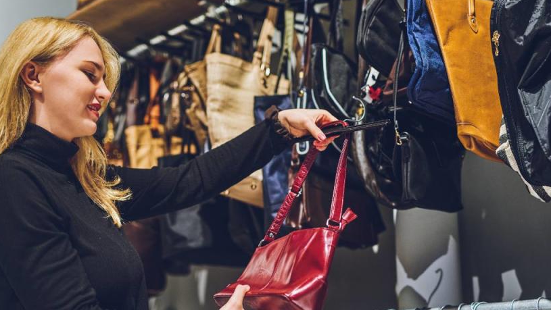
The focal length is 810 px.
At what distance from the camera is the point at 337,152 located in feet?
7.04

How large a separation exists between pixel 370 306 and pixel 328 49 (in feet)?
3.00

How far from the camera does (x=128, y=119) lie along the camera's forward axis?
9.70ft

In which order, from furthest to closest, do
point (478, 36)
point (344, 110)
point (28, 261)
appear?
1. point (344, 110)
2. point (478, 36)
3. point (28, 261)

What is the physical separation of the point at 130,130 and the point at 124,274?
1364mm

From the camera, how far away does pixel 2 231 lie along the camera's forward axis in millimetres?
1362

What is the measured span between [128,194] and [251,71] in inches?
33.5

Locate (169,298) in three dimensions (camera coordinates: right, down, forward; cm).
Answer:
(-44, 60, 339)

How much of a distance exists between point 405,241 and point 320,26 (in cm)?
67

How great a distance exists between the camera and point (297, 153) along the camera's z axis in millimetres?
2125

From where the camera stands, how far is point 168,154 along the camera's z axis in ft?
8.78

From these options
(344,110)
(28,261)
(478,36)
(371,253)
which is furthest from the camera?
(371,253)

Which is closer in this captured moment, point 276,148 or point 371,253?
point 276,148

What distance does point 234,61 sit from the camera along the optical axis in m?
2.46

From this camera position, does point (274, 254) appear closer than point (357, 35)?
Yes

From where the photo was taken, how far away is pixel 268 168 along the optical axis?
2233mm

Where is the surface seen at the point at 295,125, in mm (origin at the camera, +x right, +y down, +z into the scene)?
(43, -62, 1735)

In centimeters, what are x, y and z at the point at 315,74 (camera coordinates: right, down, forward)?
(10, -21, 210)

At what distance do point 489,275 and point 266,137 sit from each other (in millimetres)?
863

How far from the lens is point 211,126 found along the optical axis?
7.79ft

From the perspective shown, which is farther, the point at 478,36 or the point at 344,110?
the point at 344,110

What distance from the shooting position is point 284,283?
142 cm

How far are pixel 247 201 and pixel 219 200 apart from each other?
0.32 m
